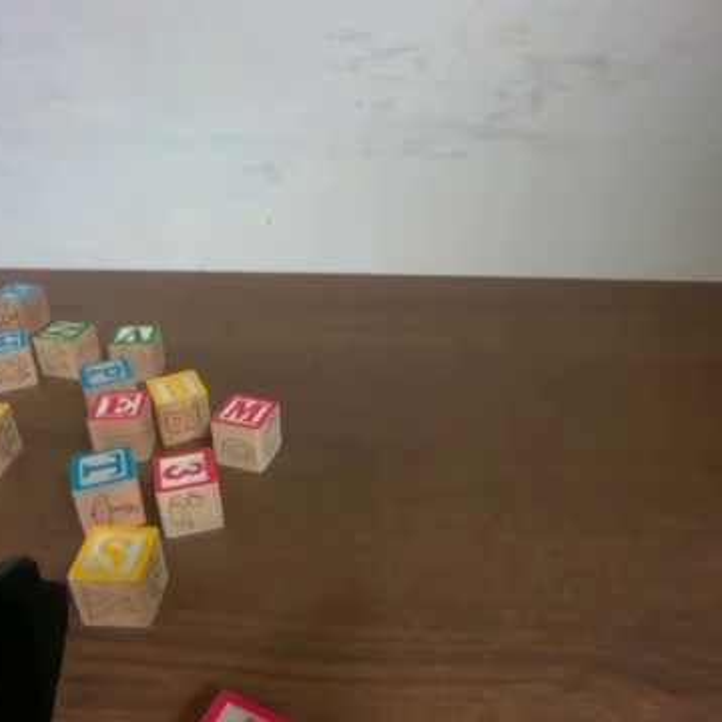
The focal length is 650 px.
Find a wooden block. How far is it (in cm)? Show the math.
Location: (119, 574)
Opposite edges: (118, 526), (118, 626)
Size in pixels = 626 - 526 = 100 px
Physical size ~ 4.3 cm
Distance from the camera = focal length * physical size / size in pixels = 650 * 4.3 / 100 = 27.9 cm
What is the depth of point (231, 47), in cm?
53.4
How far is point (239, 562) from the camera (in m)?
0.318
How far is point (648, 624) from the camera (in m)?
0.290
